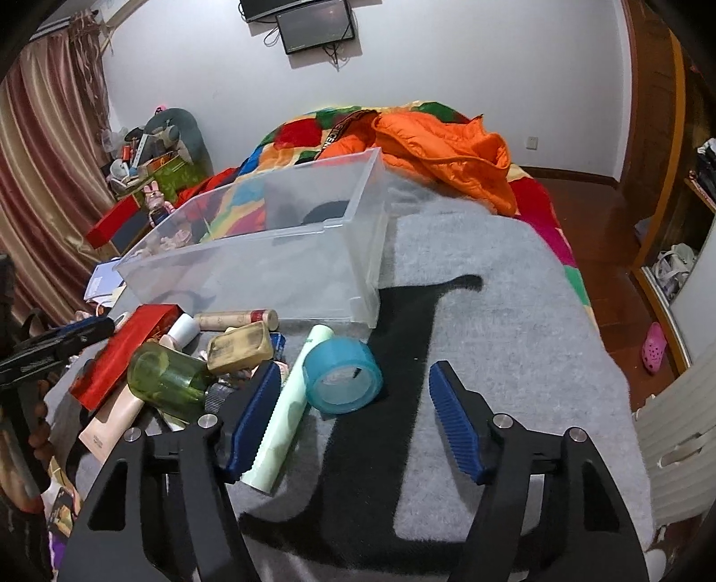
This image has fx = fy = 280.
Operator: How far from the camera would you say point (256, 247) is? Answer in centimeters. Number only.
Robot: 15.4
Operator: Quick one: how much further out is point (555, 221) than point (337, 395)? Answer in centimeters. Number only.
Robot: 33.8
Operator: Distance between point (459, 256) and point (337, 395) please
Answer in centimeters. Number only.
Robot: 14.2
